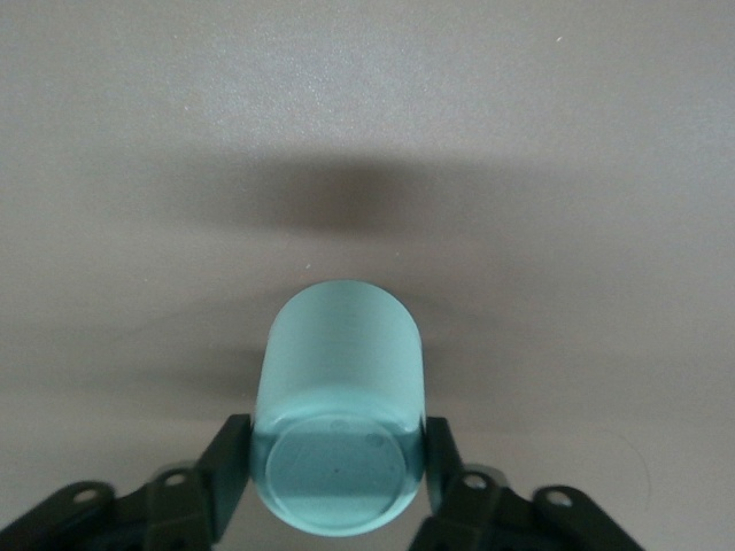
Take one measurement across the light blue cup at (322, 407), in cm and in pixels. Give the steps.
Physical size ≈ 5.5 cm
Edges: (256, 406), (424, 410)
Apparent size = √((424 - 256)² + (410 - 406)²) = 168 px
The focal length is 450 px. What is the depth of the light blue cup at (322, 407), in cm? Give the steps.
Depth = focal length × physical size / apparent size = 450 × 5.5 / 168 = 14.7 cm
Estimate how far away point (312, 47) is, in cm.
17.5
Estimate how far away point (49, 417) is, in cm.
21.8
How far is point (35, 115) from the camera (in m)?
0.179
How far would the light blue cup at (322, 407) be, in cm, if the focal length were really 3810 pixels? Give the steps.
Depth = focal length × physical size / apparent size = 3810 × 5.5 / 168 = 124.7 cm
